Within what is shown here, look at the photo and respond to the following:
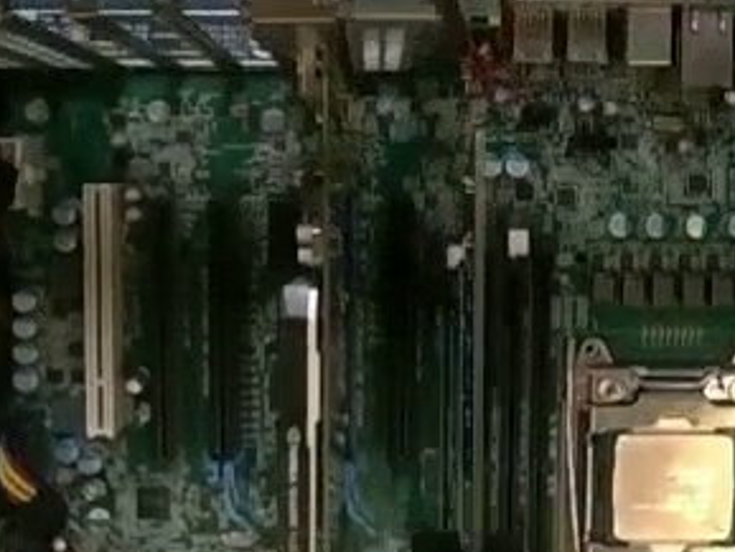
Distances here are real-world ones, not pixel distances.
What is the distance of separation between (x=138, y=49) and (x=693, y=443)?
22.6 centimetres

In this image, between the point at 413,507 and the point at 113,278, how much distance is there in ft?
0.431

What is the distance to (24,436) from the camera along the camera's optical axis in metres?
0.349

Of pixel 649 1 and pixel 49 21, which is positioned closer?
pixel 49 21

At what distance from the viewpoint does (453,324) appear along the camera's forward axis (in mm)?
351

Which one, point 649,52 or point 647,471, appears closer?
point 649,52

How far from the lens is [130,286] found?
13.77 inches

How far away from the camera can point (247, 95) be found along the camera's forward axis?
34.6 centimetres

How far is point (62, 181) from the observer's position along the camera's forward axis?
1.139 feet

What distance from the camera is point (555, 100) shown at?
0.344m

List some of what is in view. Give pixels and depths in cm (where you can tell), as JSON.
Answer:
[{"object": "ram", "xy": [476, 375]}, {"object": "silver processor", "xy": [677, 487], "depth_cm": 34.9}]

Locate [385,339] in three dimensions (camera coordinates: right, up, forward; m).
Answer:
(0.006, -0.022, 0.352)

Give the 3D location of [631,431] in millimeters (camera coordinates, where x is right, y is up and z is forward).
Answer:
(92, -54, 348)

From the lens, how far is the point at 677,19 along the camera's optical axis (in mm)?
317

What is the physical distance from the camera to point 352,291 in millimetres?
350

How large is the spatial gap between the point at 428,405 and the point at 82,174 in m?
0.145

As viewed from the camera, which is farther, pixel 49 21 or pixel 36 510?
pixel 36 510

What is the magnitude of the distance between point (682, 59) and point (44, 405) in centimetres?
24.4
